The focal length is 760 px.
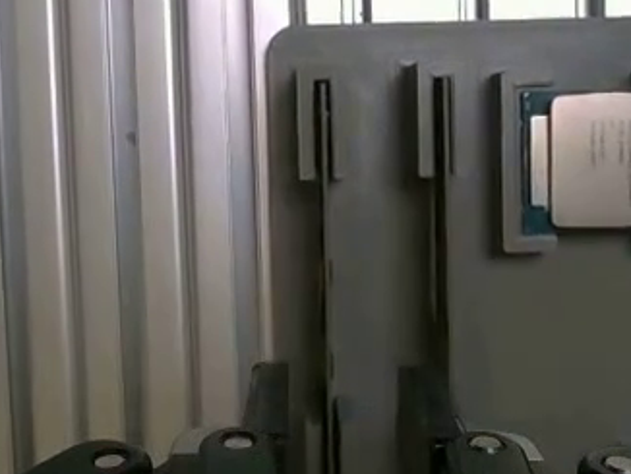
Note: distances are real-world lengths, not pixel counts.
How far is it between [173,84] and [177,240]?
0.054m

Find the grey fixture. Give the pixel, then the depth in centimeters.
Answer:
[570,358], 26.6 centimeters

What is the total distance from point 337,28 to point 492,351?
12.1 centimetres

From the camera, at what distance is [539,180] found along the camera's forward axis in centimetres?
24.6

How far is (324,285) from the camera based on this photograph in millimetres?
257

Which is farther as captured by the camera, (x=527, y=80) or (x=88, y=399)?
(x=88, y=399)

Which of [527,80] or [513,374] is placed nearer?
[527,80]

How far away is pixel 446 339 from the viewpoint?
0.254 m

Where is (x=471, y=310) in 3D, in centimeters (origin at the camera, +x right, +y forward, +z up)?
(5.2, 26.3, -2.4)

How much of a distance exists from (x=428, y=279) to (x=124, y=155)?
11.3cm

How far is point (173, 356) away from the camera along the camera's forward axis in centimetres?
26.8

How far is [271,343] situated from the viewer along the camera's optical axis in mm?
268

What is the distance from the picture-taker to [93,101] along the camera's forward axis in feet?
0.846

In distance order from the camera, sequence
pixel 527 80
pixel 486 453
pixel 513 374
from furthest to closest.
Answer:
pixel 513 374 → pixel 527 80 → pixel 486 453

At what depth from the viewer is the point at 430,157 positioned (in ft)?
0.766

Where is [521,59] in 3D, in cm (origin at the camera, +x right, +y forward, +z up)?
(6.9, 25.4, 6.0)

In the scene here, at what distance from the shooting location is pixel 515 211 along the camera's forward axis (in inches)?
9.79

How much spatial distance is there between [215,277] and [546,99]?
0.410 feet
